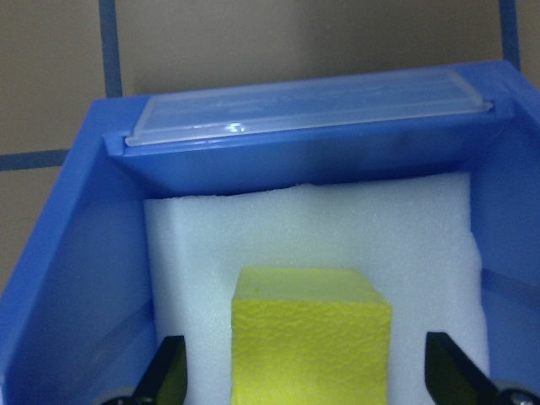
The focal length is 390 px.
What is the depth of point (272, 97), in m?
0.184
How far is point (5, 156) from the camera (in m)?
0.239
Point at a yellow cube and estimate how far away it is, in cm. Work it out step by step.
Position in the image: (310, 337)
Edges: (232, 336), (389, 337)
Size in pixels = sqrt((389 - 232)**2 + (337 - 336)**2) = 157 px
Real size ~ 5.8 cm
Depth = focal length * real size / size in pixels = 390 * 5.8 / 157 = 14.4 cm
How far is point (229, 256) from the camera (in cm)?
20.6
